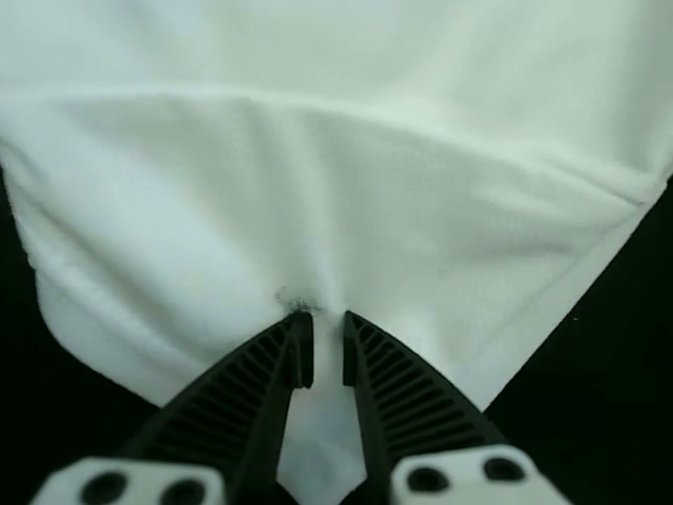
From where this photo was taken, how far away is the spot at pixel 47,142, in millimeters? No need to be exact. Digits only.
135
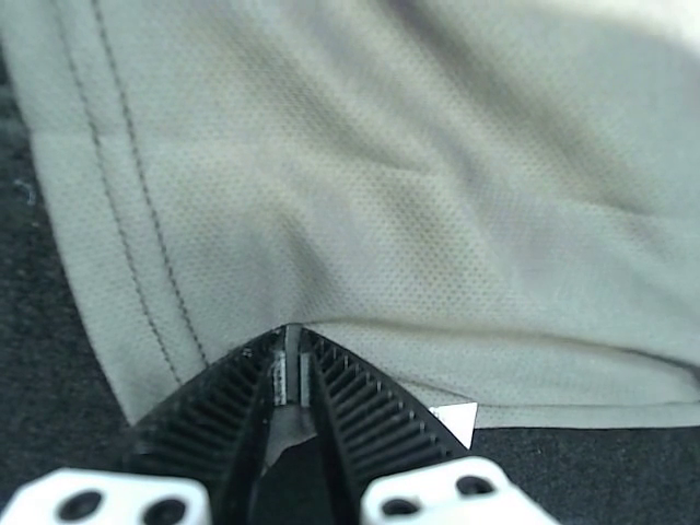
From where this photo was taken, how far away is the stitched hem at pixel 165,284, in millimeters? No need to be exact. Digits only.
132
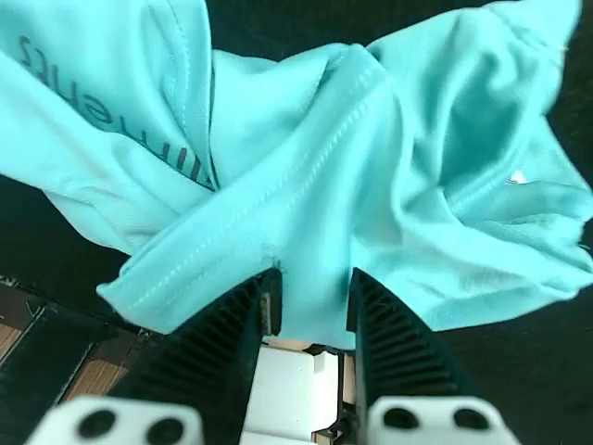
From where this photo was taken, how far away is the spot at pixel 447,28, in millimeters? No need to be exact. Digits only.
148
